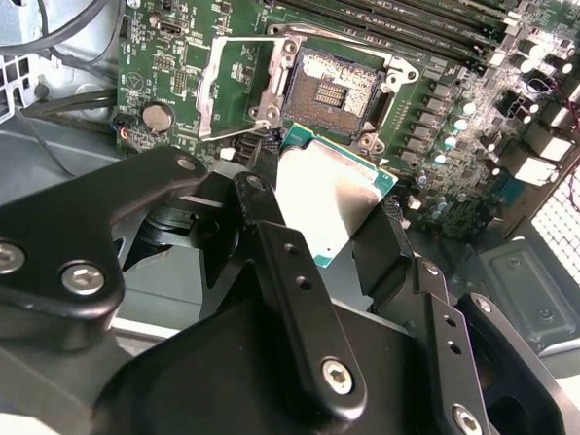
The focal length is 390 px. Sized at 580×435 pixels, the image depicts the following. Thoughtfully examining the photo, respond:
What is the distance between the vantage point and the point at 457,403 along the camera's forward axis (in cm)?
7.1

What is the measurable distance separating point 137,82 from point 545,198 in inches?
11.65

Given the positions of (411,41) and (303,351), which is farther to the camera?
(411,41)

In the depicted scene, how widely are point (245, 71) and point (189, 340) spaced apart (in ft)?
0.73

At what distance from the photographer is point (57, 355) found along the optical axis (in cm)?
6.1

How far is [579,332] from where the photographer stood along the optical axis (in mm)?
211

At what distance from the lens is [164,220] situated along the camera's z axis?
0.11 m

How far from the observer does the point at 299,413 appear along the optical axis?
62mm

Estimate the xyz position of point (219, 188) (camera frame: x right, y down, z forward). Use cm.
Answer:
(-2.1, -0.9, 11.5)

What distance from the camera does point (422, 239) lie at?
324mm

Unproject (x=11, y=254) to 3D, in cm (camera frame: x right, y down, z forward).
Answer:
(-4.4, 0.6, 6.2)

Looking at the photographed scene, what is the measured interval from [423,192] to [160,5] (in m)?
0.22

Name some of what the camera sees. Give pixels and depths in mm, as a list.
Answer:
- cpu (329, 194): 143 mm

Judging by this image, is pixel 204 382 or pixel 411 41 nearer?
pixel 204 382

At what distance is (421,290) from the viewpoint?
0.11 m

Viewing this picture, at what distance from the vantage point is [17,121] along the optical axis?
0.923 feet

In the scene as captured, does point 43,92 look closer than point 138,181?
No

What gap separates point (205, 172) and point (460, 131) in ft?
0.75
